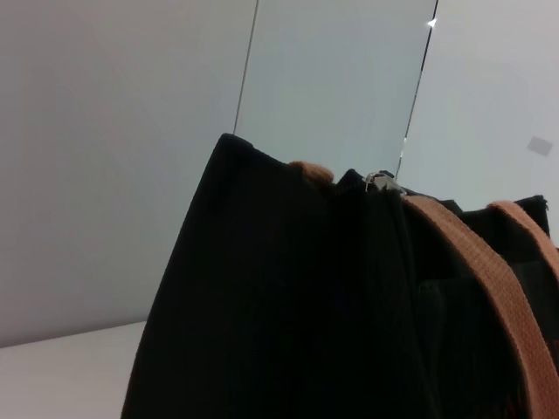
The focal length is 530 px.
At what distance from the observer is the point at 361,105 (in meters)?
0.773

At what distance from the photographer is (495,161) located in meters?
0.800

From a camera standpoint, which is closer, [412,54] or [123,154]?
[123,154]

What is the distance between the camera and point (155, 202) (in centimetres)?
56.0

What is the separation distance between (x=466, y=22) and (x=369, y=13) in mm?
190

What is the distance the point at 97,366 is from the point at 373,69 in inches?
21.28

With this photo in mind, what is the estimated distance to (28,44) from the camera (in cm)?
42.9

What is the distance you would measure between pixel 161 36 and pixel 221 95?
0.095 meters

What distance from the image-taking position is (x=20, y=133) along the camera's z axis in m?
0.441

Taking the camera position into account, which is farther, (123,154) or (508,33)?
(508,33)

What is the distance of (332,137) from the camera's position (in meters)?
0.741

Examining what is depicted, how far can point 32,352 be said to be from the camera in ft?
1.648

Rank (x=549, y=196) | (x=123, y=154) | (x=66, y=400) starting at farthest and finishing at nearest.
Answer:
(x=549, y=196)
(x=123, y=154)
(x=66, y=400)

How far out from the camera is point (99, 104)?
483mm

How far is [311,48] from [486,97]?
31.1 centimetres

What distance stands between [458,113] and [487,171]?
4.02 inches

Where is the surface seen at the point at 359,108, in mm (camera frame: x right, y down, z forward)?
(124, -150, 771)

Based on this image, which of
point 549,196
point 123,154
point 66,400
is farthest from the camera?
point 549,196

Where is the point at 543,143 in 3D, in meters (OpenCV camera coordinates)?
(0.384, -0.097, 0.764)

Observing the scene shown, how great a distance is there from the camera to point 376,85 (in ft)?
2.592

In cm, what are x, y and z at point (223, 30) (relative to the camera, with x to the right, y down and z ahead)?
(-5.3, -19.1, 56.2)

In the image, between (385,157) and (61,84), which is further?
(385,157)

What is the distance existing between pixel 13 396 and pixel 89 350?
10.1 cm
